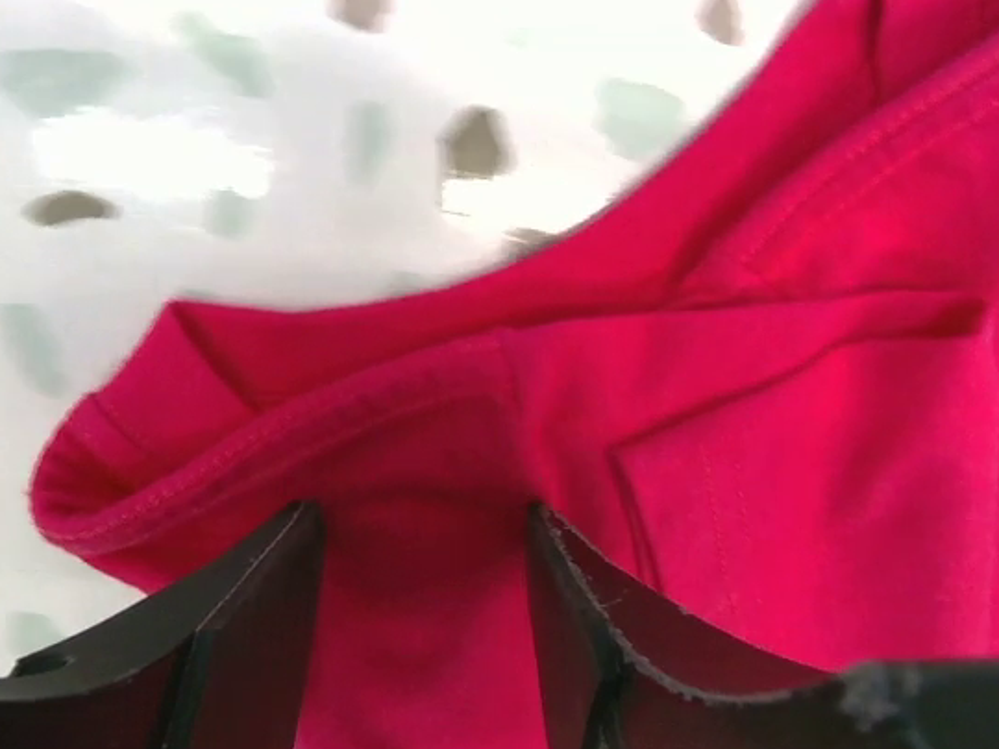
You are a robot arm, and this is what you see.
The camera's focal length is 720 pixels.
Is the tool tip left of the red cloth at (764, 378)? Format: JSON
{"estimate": true}

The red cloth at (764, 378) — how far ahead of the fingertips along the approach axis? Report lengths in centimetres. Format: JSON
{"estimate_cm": 2.4}

